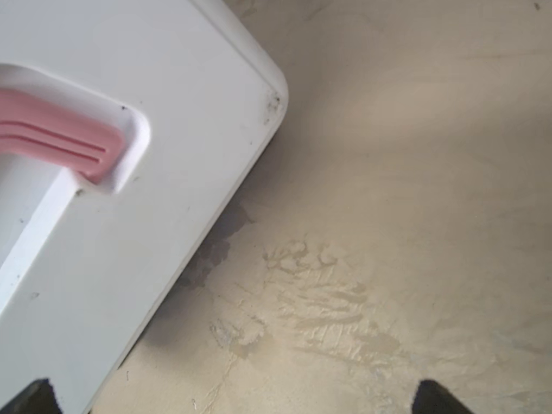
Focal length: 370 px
**Question:** Depth-wise, point (546, 221) or point (283, 274): which comes first?
**Answer:** I'd say point (546, 221).

**Question:** What distance separates point (183, 408) from point (95, 162)? Round it.
**Answer:** Roughly 18 cm in a straight line.

**Question:** From the camera, how far is point (241, 38)? Round it.
**Answer:** I'd say 18 cm.

**Question:** How far is it from point (412, 2) over to point (45, 173)? Round it.
**Answer:** Around 24 cm.

**Question:** What distance separates point (412, 2) from the camera? Round it.
**Answer:** Somewhere near 25 cm.

**Question:** farther from camera: point (183, 408) or point (45, 173)?
**Answer:** Point (183, 408) is more distant.

**Question:** What's the straight distance from point (241, 38) over to point (283, 274)? Round it.
**Answer:** Roughly 14 cm.

**Question:** Depth estimate for point (95, 162), please. Round it.
**Answer:** Roughly 15 cm from the viewpoint.

